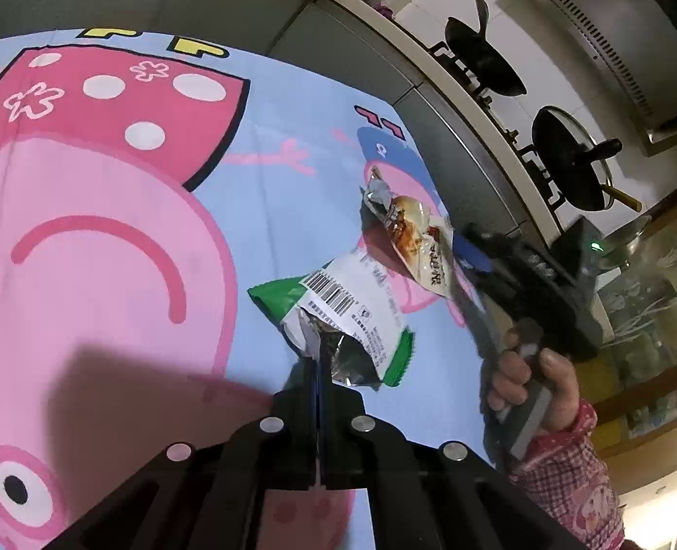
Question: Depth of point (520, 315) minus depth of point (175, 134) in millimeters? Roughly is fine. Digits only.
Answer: 100

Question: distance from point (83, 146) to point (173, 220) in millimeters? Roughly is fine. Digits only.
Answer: 67

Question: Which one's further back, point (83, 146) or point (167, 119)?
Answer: point (167, 119)

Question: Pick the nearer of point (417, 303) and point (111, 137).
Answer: point (111, 137)

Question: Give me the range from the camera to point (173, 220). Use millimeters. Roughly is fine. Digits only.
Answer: 116

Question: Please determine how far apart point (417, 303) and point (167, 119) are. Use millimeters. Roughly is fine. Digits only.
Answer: 209

